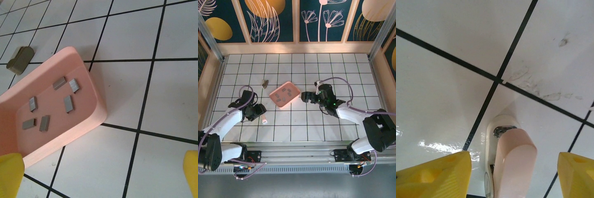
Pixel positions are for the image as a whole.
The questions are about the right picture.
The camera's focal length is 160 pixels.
[request] vertical offset of the pink stapler @ 512,159 from the tool axis in the tool frame, in millimetres?
[reply] 1 up
